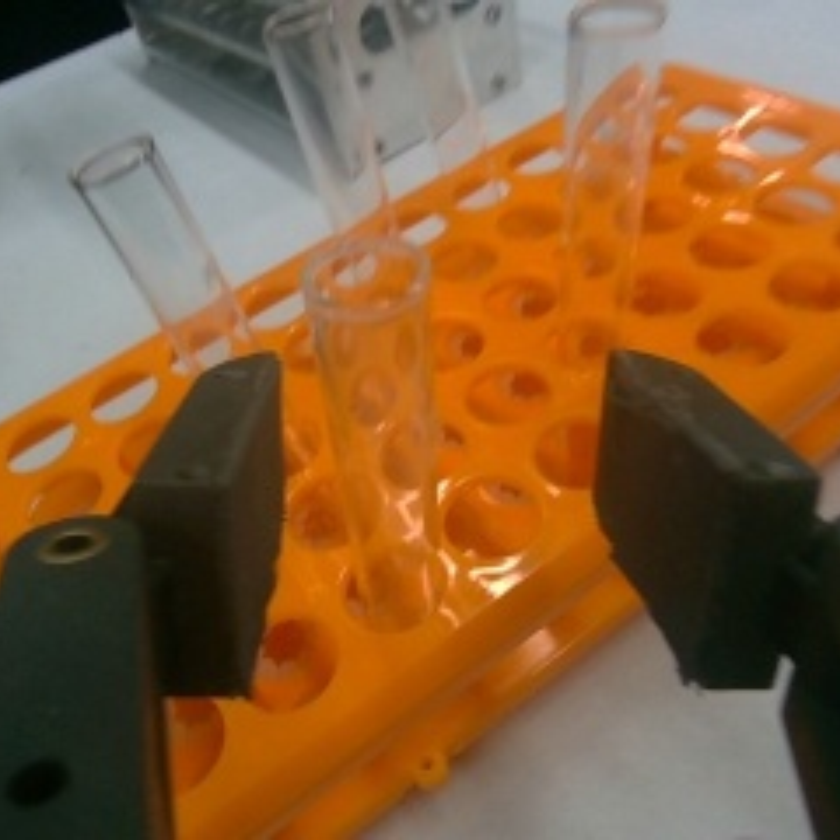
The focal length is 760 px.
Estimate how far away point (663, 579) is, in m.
0.087
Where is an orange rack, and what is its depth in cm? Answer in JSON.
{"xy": [834, 232], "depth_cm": 17.5}
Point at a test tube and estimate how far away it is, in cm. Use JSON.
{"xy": [124, 183], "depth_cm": 12.1}
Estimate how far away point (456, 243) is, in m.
0.202
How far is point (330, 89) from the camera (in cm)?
15.1
